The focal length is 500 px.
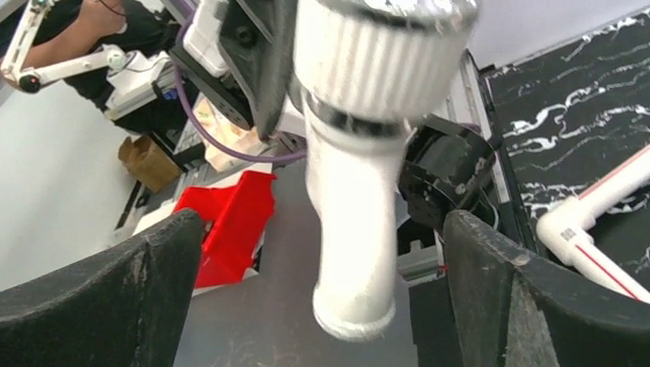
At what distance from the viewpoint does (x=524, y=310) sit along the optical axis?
84 mm

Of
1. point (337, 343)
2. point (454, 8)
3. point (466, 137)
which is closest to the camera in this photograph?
point (454, 8)

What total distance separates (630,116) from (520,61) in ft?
0.704

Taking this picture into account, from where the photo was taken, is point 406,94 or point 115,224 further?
point 115,224

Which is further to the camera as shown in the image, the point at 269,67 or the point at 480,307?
the point at 269,67

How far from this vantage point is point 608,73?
56.2 cm

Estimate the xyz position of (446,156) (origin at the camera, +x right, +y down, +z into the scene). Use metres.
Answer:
(0.105, -0.023, 0.429)

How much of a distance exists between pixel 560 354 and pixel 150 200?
278.6 centimetres

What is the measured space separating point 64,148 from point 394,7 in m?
2.659

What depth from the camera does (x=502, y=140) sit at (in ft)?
1.940

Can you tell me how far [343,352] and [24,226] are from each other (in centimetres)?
207.7

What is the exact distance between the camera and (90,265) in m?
0.102

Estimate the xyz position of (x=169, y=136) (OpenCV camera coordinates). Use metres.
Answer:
(-0.433, -0.135, 1.422)

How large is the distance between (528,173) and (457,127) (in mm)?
145

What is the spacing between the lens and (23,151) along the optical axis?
2260 millimetres

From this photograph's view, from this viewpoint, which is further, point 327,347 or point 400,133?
point 327,347

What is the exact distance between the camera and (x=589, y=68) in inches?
22.97

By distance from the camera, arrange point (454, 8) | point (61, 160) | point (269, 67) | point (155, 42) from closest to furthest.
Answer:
point (454, 8), point (269, 67), point (155, 42), point (61, 160)

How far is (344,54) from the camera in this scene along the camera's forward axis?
10.0 cm

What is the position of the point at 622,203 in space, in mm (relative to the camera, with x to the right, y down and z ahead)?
(278, 18, 455)

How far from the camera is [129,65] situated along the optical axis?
1337 mm

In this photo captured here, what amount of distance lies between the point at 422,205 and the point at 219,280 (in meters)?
0.343

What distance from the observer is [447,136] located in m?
0.440
